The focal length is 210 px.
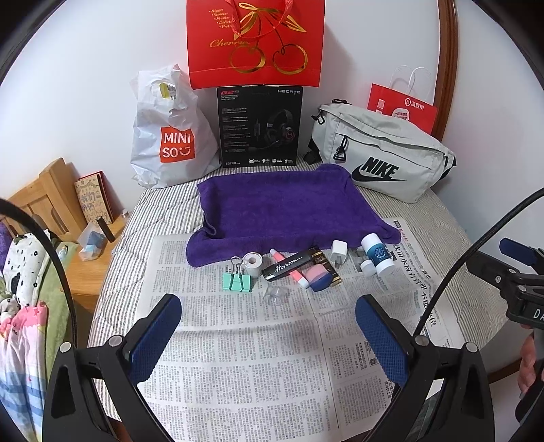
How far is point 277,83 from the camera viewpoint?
1.299 ft

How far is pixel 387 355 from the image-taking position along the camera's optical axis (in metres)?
0.067

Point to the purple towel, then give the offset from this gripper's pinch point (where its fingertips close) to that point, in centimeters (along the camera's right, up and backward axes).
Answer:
[282,204], offset (3.0, 10.3, -31.4)

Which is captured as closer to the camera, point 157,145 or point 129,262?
point 129,262

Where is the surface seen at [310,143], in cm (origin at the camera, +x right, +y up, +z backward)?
(13.4, 29.6, -61.0)

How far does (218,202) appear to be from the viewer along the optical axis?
17.17 inches

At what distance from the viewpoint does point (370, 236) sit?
1.130 feet

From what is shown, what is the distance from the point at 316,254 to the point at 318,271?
0.141 feet

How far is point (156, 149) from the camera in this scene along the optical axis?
414 mm

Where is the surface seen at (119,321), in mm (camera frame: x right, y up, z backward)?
(-241, -138, -254)

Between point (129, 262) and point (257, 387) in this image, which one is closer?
point (257, 387)

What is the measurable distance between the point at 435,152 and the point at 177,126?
2.021 feet

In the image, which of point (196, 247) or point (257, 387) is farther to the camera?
point (196, 247)

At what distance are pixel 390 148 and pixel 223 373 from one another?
1.867 ft

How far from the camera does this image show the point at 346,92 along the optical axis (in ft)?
1.620

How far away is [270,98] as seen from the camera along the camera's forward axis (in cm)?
42.6

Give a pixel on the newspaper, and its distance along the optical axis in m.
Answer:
[245,357], 0.232 m

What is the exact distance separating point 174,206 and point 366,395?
511 millimetres

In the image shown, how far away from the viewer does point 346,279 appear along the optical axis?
323mm

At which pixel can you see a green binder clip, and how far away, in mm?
[237,281], 304 mm
